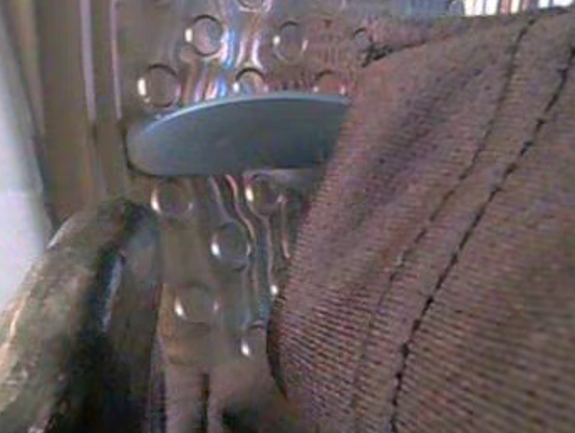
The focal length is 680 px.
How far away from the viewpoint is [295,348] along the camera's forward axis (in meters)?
0.079

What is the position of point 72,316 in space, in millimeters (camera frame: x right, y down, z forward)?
(-20, 9, 62)

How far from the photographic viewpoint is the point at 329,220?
79 mm

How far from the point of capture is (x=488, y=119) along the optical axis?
0.211ft

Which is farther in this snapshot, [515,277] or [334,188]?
[334,188]

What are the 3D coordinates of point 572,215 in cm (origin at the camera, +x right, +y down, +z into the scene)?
(2.3, 0.0, 5.6)

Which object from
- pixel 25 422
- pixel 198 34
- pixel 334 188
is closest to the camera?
pixel 25 422

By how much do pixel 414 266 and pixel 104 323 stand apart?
0.030 meters

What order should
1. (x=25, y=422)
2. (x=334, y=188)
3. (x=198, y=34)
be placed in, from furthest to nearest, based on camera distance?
(x=198, y=34)
(x=334, y=188)
(x=25, y=422)

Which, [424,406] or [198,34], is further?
[198,34]

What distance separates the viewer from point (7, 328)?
0.062m

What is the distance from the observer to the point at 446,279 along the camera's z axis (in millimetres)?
61

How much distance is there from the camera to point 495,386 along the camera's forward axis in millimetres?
55

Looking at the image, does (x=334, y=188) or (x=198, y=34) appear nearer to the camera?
(x=334, y=188)

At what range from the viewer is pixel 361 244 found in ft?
0.241

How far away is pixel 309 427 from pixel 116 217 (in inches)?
1.32

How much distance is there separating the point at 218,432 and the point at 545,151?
63 mm

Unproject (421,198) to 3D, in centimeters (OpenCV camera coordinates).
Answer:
(1.3, -0.2, 6.8)

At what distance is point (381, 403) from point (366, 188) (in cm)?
2.3

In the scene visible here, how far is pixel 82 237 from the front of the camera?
74mm

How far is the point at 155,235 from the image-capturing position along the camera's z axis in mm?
79
